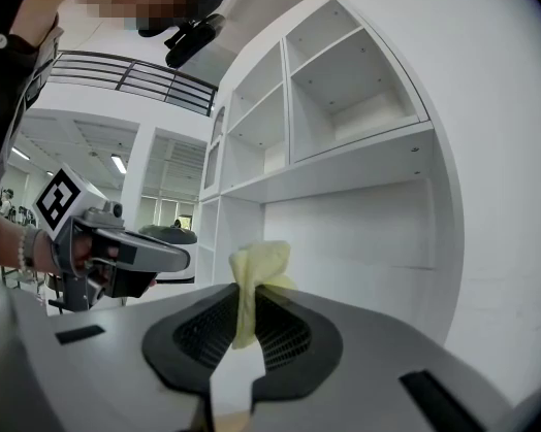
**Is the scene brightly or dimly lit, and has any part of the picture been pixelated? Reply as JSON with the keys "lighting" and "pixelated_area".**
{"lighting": "bright", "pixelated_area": true}

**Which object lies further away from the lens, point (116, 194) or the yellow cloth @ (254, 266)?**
point (116, 194)

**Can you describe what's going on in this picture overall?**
A black gripper in the foreground is holding a pale yellow, crumpled piece of soft material in front of a white shelving unit with empty compartments. On the left, someone's hand is holding another grey and black device with a black-and-white patterned marker on it. Behind that is a bright indoor space with white walls, large openings and a dark railing higher up.

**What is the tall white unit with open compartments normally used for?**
It is normally used for storing or displaying things on its shelves.

